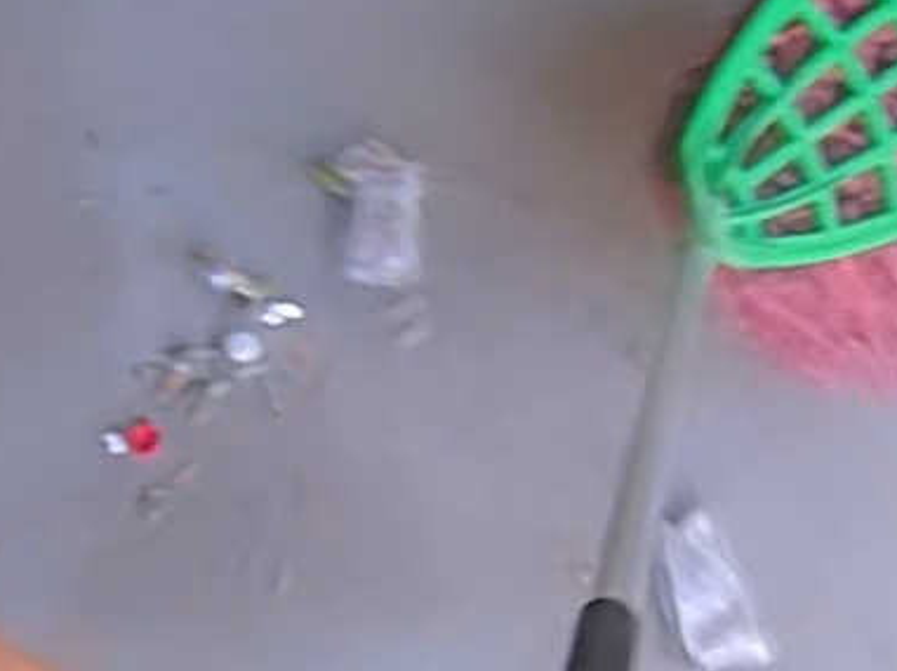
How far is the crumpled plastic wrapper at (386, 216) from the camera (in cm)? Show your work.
Endpoints: (379, 140), (385, 289)
Real span ≈ 17.2 cm
Span in pixels = √((385 - 379)² + (289 - 140)²) = 149 px
Focal length ≈ 1470 px
Distance from the camera = focal length · real span / span in pixels = 1470 · 17.2 / 149 = 169.7 cm
